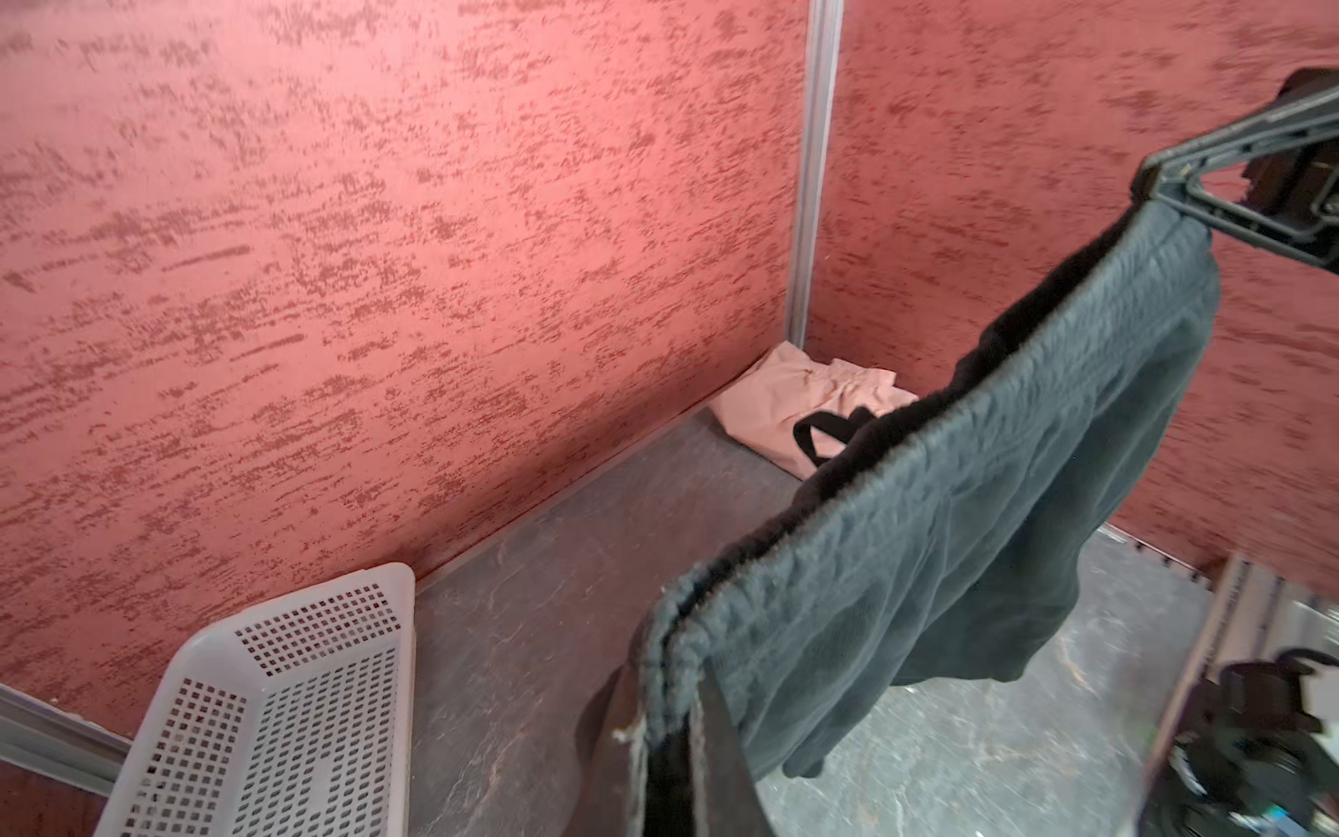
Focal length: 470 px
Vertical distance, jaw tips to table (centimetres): 50.6
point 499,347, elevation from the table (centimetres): 27.7
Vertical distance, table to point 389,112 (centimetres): 54.0
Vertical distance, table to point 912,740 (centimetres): 0.0
